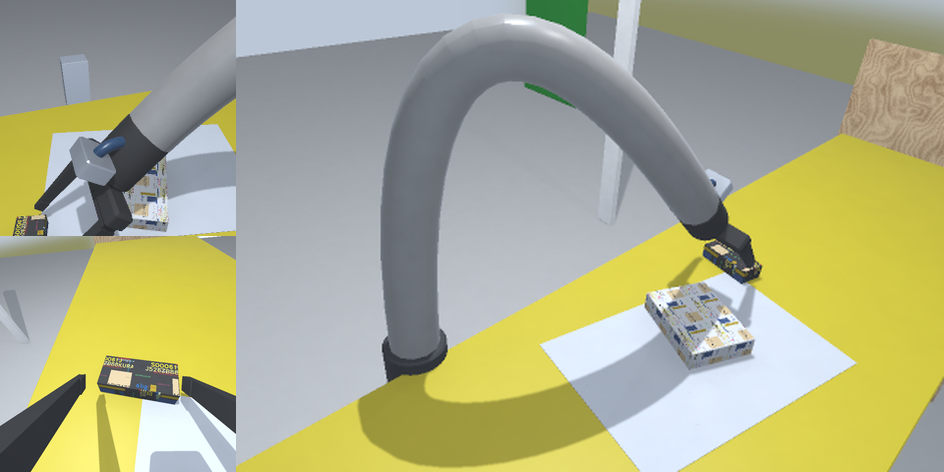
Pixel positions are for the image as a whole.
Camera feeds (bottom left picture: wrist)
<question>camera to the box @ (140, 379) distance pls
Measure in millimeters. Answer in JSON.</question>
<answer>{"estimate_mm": 178}</answer>
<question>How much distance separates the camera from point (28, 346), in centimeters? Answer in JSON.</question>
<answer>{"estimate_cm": 138}</answer>
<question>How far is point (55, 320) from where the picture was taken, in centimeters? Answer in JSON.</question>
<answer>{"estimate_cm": 163}</answer>
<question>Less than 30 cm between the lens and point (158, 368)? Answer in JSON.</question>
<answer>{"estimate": true}</answer>
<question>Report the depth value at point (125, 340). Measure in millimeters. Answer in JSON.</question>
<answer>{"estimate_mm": 267}</answer>
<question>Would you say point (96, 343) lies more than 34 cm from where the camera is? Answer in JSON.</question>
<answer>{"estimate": false}</answer>
